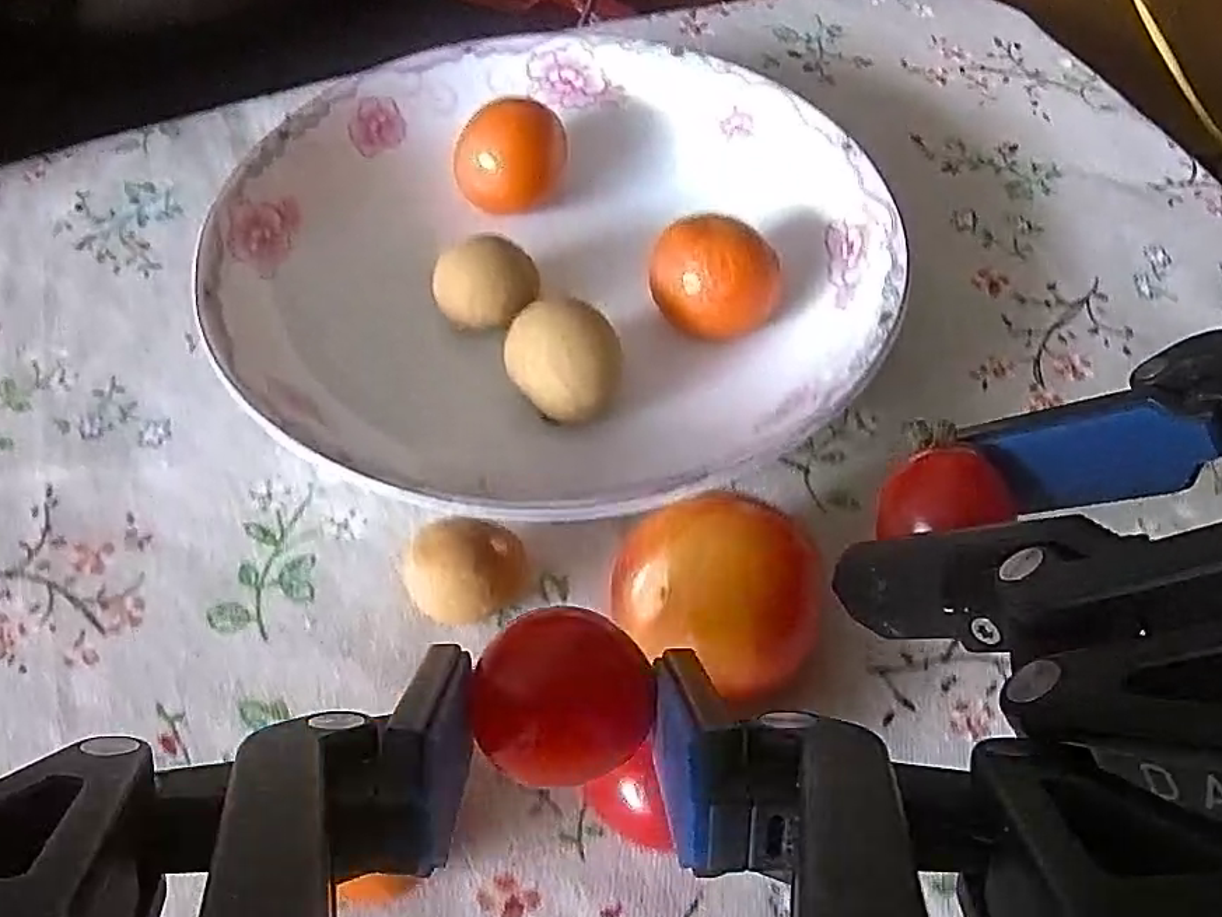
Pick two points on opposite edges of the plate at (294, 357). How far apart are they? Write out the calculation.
Physical span ≈ 17.6 cm
Edges: (197, 316), (907, 245)
Span in the image = √((907 − 197)² + (316 − 245)²) = 714 px
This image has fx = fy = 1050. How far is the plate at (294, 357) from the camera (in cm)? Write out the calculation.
Depth = focal length × physical span ÷ span in the image = 1050 × 17.6 ÷ 714 = 25.9 cm
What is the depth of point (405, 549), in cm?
21.7
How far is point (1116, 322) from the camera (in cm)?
27.9
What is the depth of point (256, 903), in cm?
7.1
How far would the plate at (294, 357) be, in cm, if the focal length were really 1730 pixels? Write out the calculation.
Depth = focal length × physical span ÷ span in the image = 1730 × 17.6 ÷ 714 = 42.6 cm
